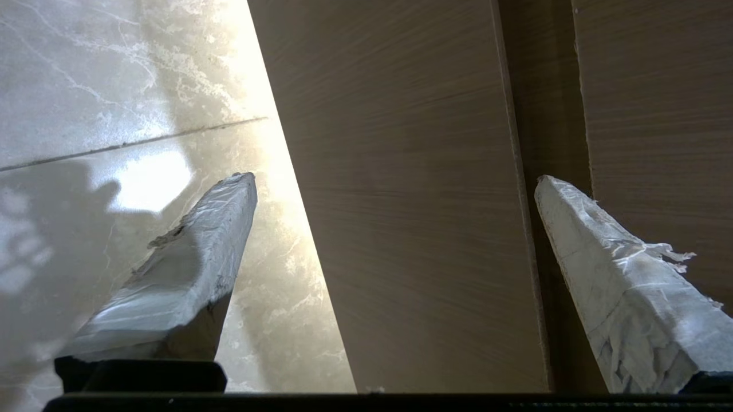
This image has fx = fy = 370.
[request] Which of the surface at [300, 373] and the surface at [503, 221] is the camera farther from?
[reply] surface at [300, 373]
[request] Need depth of the surface at [212, 94] from the camera. I need it in centimetres. Just the number.
[reply] 53.8
[request] what is distance of the surface at [500, 316] to the camera
I need it in centimetres. Just the number.
[reply] 20.2
[request] Is the surface at [686, 197] more in the foreground than the surface at [274, 45]?
[reply] yes
[request] How far does the surface at [274, 45] sit from the surface at [503, 221], in centimetres? Just the number.
[reply] 26.7
[request] Distance from the surface at [649, 216] to the surface at [212, 94], in centimetres? Just the number.
[reply] 54.3
[request] What's the z-distance of the surface at [649, 216] from the camera, in centimetres? Just the number.
[reply] 14.1
[request] What distance separates the surface at [300, 373] from the surface at [500, 316], in centimetres? Just the number.
[reply] 52.7
